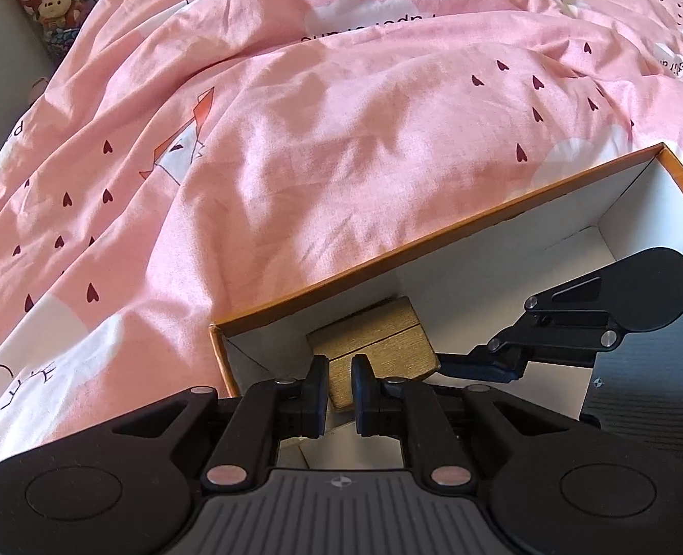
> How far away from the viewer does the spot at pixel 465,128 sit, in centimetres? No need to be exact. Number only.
27
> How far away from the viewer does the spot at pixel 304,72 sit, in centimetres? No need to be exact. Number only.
33
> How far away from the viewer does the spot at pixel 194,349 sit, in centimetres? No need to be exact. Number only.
21
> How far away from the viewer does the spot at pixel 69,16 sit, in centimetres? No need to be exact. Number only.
104
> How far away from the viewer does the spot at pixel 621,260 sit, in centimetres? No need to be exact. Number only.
14
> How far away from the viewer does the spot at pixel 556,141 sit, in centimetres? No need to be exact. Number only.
27
